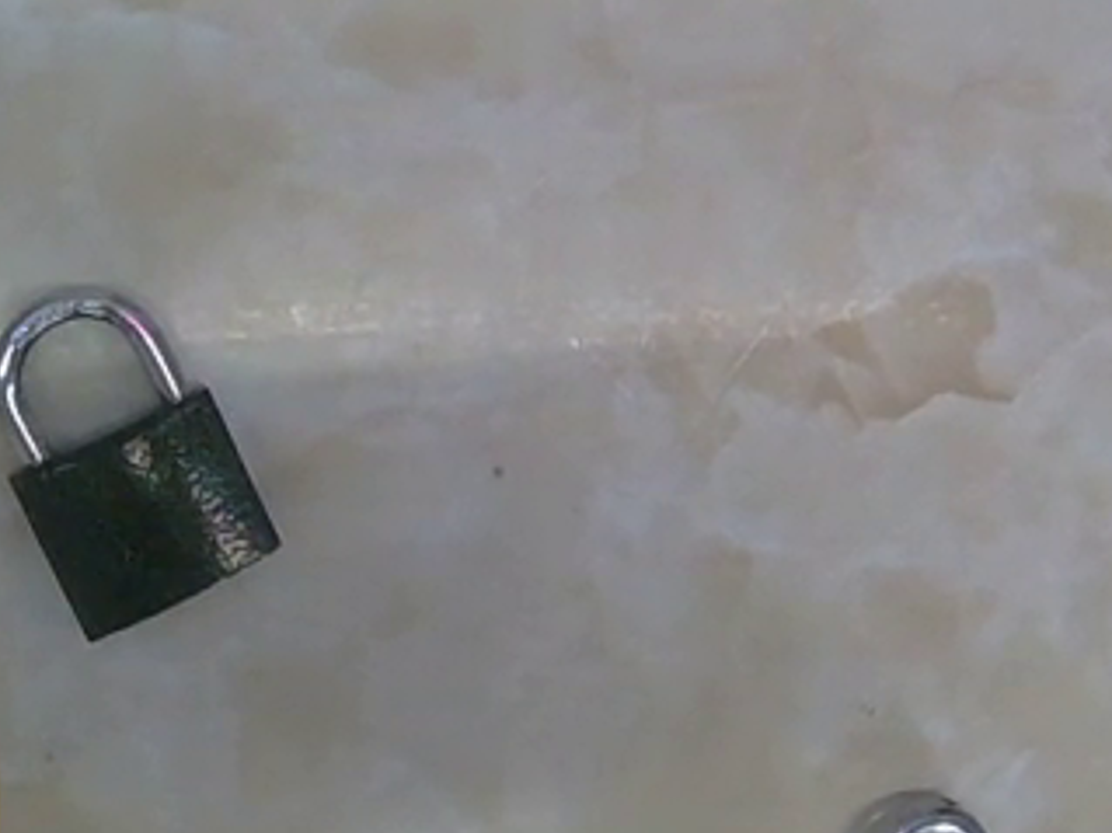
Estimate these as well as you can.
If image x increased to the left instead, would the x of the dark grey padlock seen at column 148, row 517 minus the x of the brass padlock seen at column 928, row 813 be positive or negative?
positive
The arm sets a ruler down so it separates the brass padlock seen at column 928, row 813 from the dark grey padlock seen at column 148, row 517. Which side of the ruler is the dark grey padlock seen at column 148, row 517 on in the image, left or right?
left
